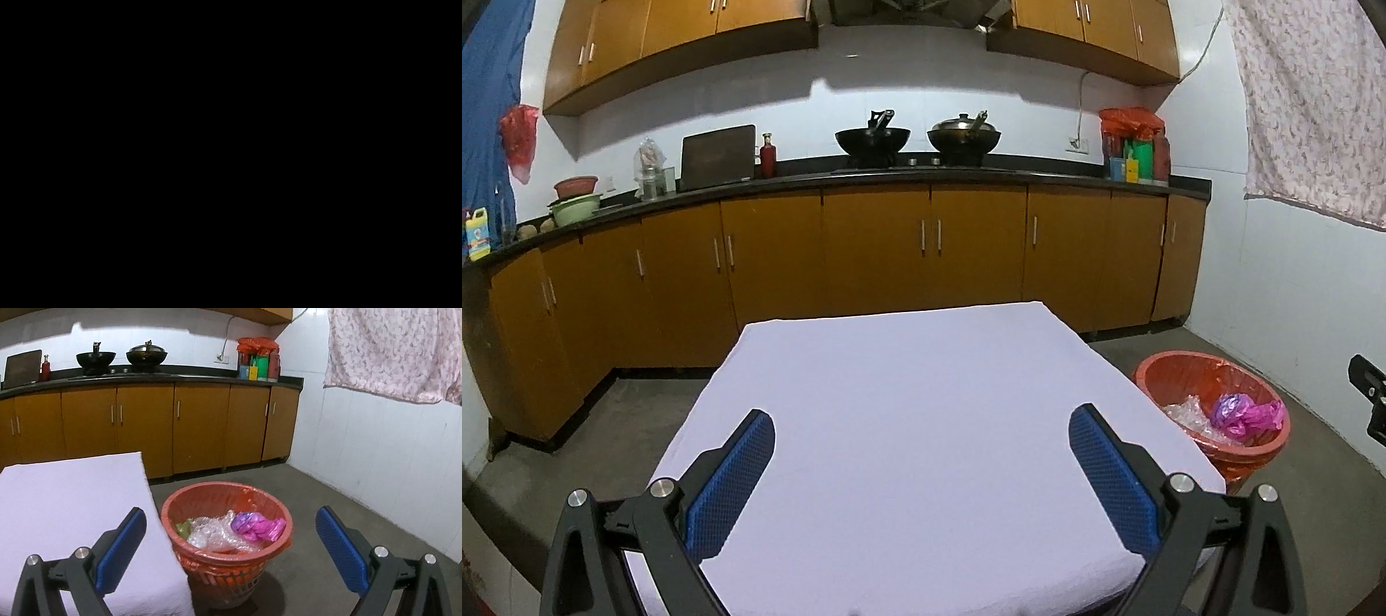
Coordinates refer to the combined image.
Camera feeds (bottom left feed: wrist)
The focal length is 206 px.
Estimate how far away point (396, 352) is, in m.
0.98
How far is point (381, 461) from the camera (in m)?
1.20
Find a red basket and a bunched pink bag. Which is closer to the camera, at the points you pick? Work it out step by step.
Red basket: pixel (229, 563), depth ≈ 29.9 cm
Bunched pink bag: pixel (258, 527), depth ≈ 41.3 cm
Depths: 29.9 < 41.3
Closer to the camera: red basket
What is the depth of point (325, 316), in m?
1.41
